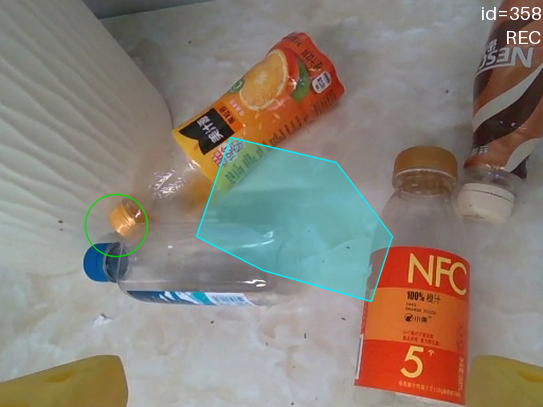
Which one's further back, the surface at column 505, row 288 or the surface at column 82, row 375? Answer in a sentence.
The surface at column 505, row 288 sits farther back.
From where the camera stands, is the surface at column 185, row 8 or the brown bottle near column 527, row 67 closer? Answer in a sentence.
The brown bottle near column 527, row 67 is nearer.
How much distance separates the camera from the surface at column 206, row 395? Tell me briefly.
Close to 29.0 cm.
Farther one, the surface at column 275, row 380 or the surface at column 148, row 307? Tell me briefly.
the surface at column 148, row 307
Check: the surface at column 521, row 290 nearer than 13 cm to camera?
Nope
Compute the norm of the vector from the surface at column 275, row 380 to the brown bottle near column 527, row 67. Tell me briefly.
Somewhere around 25.2 cm.
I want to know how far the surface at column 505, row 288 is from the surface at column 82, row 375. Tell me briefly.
24.8 cm or so.
